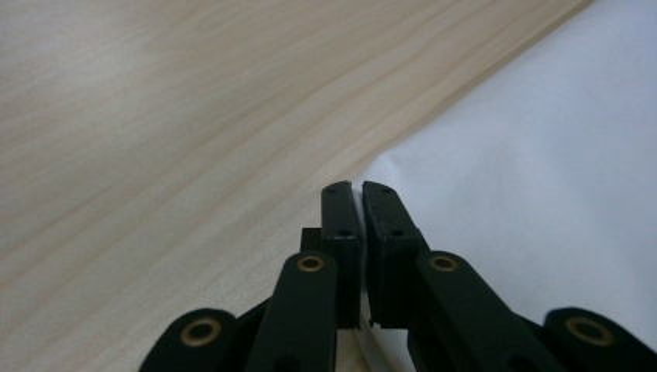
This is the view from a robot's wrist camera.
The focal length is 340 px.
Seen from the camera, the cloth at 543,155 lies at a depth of 121 mm.
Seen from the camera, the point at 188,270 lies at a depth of 112 mm.
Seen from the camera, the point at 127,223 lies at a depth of 117 mm.
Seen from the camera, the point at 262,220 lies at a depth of 122 mm.
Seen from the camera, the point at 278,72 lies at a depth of 153 mm.
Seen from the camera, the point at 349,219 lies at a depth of 85 mm.
